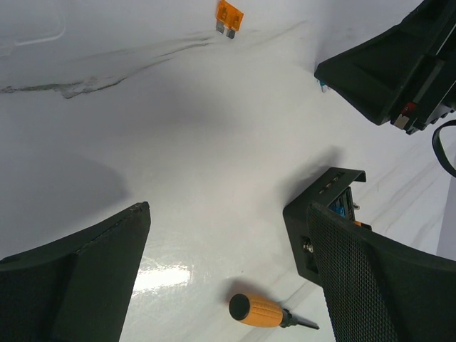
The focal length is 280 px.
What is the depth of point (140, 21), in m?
0.150
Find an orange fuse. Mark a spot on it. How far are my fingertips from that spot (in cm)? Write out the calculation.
Where the fingertips would meet: pixel (216, 205), depth ≈ 15.0 cm
Orange fuse: pixel (230, 17), depth ≈ 18.2 cm
Forward = object depth - fingertip depth = 18.2 - 15.0 = 3.2 cm
Right of the fingertips ≈ 0.8 cm
Down from the fingertips ≈ -12.0 cm
Distance = √(forward² + right² + down²) = √(3.2² + 0.8² + (-12.0)²) = 12.4 cm
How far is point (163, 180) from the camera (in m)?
0.172
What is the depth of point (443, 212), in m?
0.584
